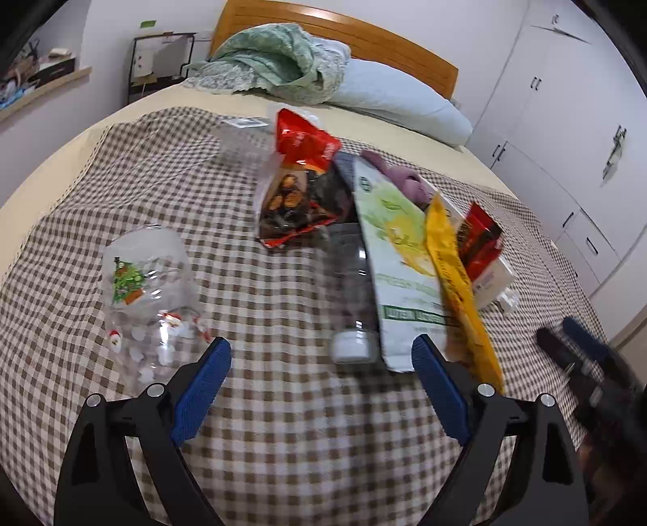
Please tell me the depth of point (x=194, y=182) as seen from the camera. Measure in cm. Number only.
25.6
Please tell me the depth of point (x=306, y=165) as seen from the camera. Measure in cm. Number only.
22.7
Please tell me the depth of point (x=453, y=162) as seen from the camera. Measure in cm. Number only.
85.2
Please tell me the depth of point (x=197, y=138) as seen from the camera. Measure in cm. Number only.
32.4
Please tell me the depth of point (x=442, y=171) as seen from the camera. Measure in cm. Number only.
68.1
